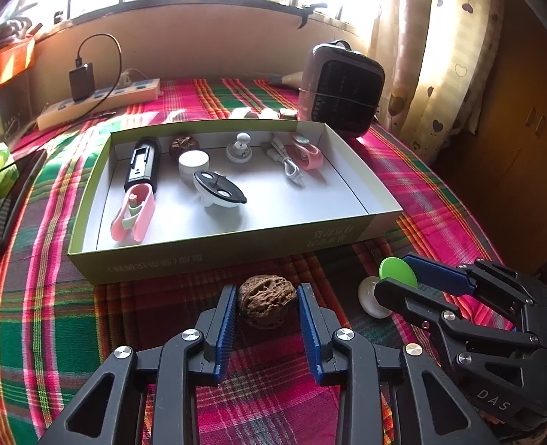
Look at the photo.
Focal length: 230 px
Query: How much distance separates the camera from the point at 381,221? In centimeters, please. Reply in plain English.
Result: The distance from the camera to the point at 381,221 is 17.2cm.
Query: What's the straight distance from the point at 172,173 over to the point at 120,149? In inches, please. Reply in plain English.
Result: Going straight from the point at 172,173 to the point at 120,149 covers 2.7in.
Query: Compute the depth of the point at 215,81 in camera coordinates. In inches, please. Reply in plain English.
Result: Looking through the camera, the point at 215,81 is about 17.0in away.
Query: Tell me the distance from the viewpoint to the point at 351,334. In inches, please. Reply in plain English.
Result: Along the camera's viewing axis, the point at 351,334 is 2.9in out.
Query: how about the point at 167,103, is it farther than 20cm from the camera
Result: Yes.
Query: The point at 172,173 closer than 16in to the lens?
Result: Yes.
